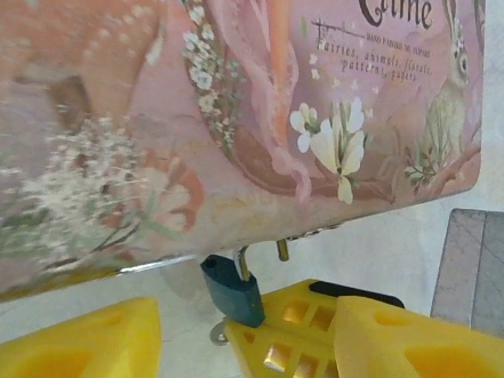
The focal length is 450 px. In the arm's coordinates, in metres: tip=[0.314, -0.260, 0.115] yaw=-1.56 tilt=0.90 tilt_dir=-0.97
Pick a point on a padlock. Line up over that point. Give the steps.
Padlock: at (231, 283)
Where the gripper would land: (212, 308)
Offset right in the picture: about 0.049 m
Offset up in the picture: about -0.015 m (measured in the arm's xy plane; from this camera angle, the point appears above the landing spot)
Picture right, in the arm's axes = (cos(yaw), sin(yaw)) = (cos(-1.56), sin(-1.56)) = (0.011, -1.000)
Picture up, in the arm's axes = (-sin(yaw), cos(yaw)) = (1.000, 0.011)
Move = offset right * picture right + offset up * picture up = 0.049 * (0.011, -1.000) + (-0.015) * (1.000, 0.011) = (-0.014, -0.049) m
Goal = tip + move = (0.314, -0.260) + (-0.014, -0.049) = (0.300, -0.309) m
Length of the move = sqrt((-0.014)^2 + (-0.049)^2) = 0.051 m
Lined up already (within 0.02 m)? 0.051 >= 0.02, so no
